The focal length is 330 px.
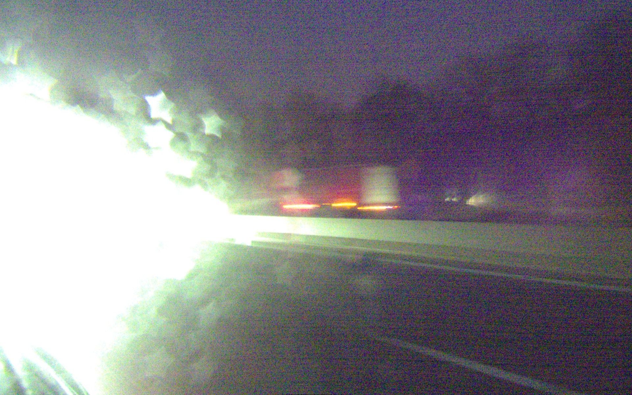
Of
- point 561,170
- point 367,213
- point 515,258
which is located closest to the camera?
point 515,258

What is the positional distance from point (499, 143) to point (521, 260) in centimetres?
4393

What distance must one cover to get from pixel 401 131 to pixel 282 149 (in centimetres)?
3246

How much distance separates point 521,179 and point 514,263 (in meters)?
32.8

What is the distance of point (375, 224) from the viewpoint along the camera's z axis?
385 inches

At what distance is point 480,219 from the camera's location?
26.8 feet

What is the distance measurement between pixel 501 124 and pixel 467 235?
1723 inches

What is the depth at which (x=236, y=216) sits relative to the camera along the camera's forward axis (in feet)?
47.9

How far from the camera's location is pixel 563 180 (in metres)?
29.8

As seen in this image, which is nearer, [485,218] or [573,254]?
[573,254]

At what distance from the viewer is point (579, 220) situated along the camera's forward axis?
22.2ft

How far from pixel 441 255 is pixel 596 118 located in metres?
42.9

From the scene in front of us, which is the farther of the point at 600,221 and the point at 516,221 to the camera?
the point at 516,221

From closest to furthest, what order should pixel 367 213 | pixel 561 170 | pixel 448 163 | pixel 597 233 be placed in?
1. pixel 597 233
2. pixel 367 213
3. pixel 561 170
4. pixel 448 163

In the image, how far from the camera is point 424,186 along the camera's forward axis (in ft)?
120

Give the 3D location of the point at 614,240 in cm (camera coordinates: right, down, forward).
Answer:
(574, 81, 621)

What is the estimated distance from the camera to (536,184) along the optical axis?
101ft

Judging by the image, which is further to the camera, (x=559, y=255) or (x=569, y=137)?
(x=569, y=137)

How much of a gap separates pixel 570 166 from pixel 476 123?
12089 mm

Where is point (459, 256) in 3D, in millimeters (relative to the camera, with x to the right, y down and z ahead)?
(3533, 1405, 7839)

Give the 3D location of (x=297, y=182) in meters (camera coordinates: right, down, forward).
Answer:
(-1.24, -1.19, 28.88)

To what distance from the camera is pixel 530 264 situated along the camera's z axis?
6920 mm

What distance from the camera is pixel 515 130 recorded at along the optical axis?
4333 centimetres
